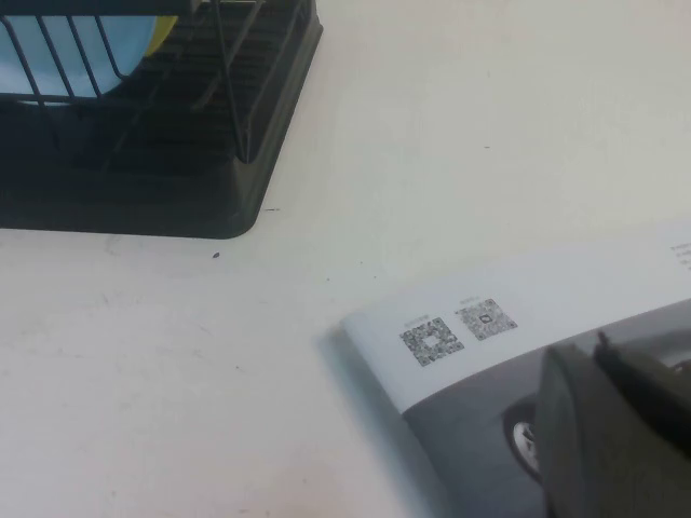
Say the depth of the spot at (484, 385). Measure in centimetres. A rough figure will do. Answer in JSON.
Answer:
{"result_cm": 27}
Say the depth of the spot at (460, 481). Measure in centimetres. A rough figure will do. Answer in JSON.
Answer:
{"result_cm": 24}
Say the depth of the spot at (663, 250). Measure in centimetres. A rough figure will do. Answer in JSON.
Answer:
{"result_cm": 33}
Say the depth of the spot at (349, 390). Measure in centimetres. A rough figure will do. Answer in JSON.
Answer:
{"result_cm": 28}
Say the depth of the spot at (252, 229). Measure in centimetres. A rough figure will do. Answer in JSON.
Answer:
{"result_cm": 36}
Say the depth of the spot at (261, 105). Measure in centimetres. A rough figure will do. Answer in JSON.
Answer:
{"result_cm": 41}
